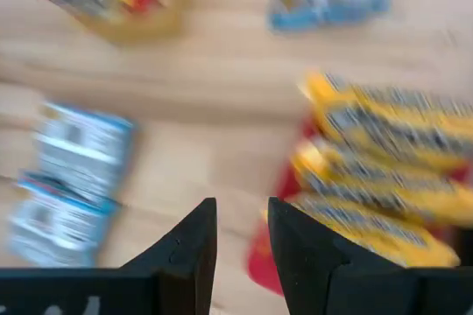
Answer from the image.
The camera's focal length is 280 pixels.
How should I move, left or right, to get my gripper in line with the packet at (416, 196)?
right
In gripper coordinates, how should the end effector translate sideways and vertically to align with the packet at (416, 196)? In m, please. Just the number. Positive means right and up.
(0.127, -0.037)
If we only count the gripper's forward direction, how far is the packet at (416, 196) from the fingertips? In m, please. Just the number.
0.078
